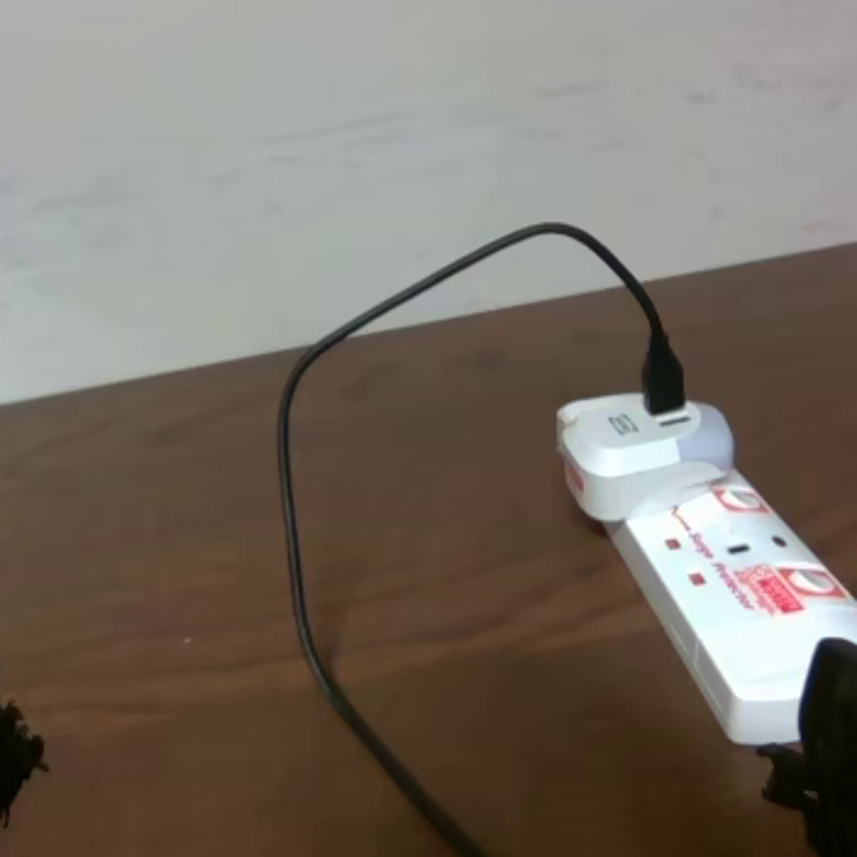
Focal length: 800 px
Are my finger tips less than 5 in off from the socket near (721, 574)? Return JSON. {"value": false}
